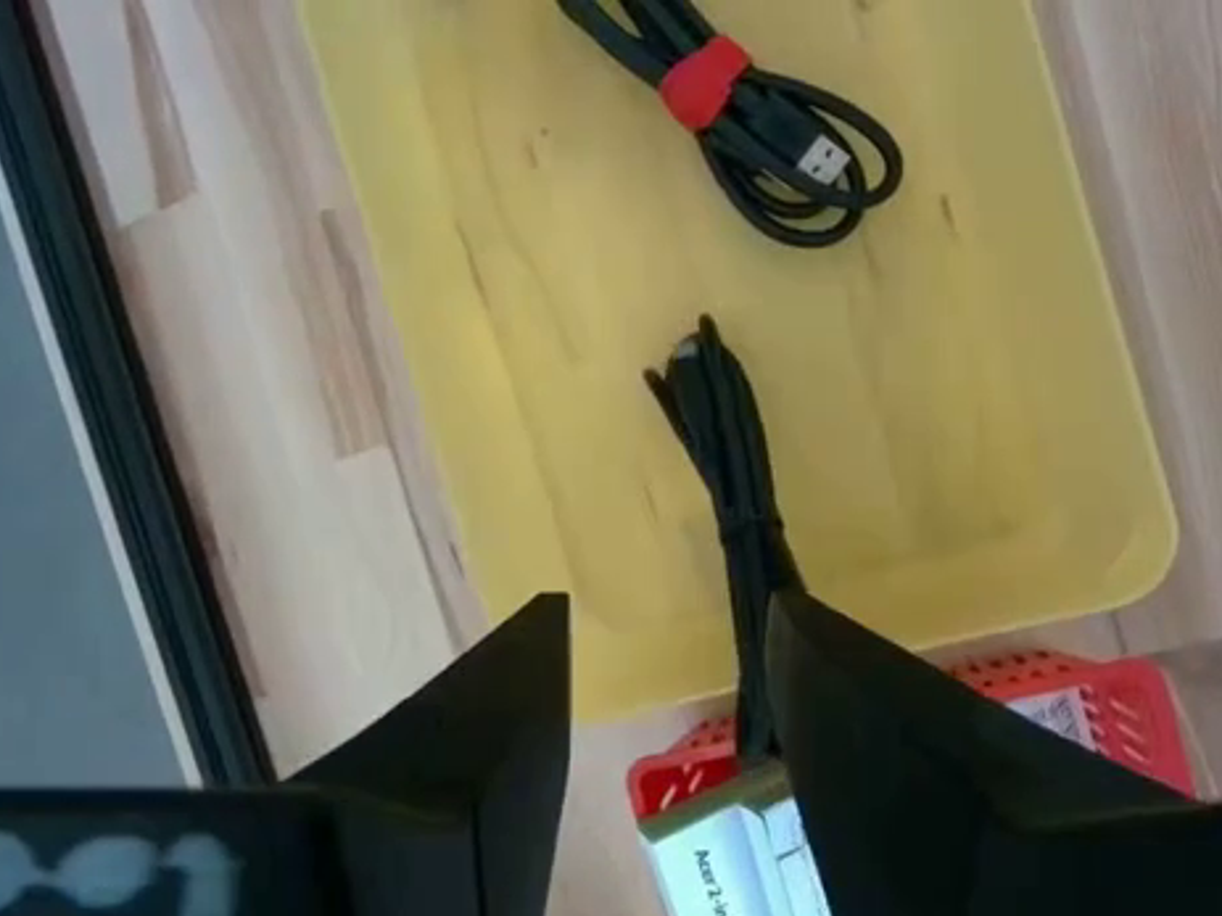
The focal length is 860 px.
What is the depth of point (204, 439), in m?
0.347
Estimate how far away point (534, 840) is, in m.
0.079
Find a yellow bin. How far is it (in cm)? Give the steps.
Location: (1017, 397)
Opposite edges: (416, 388), (1083, 196)
Apparent size = sqrt((1083 - 416)^2 + (388 - 196)^2) = 694 px
Physical size: about 21.7 cm
Depth = focal length * physical size / apparent size = 860 * 21.7 / 694 = 26.9 cm
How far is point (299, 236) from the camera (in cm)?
32.7
